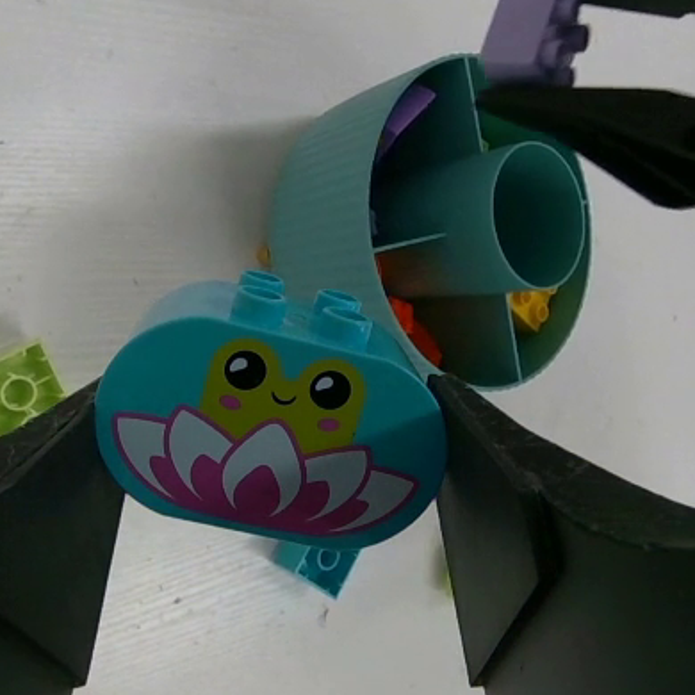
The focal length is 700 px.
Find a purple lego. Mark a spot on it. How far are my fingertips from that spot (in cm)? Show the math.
Where the fingertips would meet: at (277, 389), depth ~ 14.9 cm
Purple lego: at (535, 36), depth ~ 21.9 cm
Ahead = object depth - fingertip depth = 21.9 - 14.9 = 7.0 cm
Right of the fingertips ~ 7.9 cm
Down from the fingertips ~ -10.4 cm
Straight-line distance = sqrt(ahead**2 + right**2 + down**2) = sqrt(7.0**2 + 7.9**2 + (-10.4)**2) = 14.8 cm
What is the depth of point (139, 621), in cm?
31.0
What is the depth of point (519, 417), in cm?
46.1
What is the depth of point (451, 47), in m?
0.432
